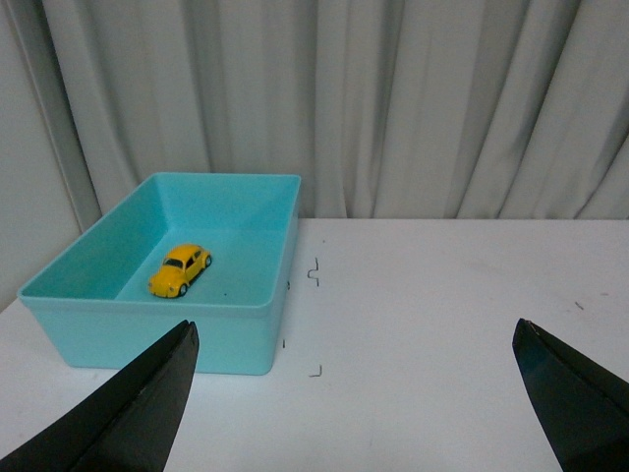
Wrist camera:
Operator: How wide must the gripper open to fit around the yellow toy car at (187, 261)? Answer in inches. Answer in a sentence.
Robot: The width across the yellow toy car at (187, 261) works out to 1.8 in.
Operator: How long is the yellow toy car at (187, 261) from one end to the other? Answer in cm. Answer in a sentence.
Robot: The estimate for the length of the yellow toy car at (187, 261) is 8.4 cm.
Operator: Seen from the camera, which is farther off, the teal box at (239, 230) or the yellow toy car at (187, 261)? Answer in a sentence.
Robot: Comparing the teal box at (239, 230) with the yellow toy car at (187, 261), the object at greater depth is the teal box.
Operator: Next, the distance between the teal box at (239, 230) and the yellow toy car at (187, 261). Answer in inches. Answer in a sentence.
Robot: The Euclidean distance from the teal box at (239, 230) to the yellow toy car at (187, 261) measures 5.8 in.
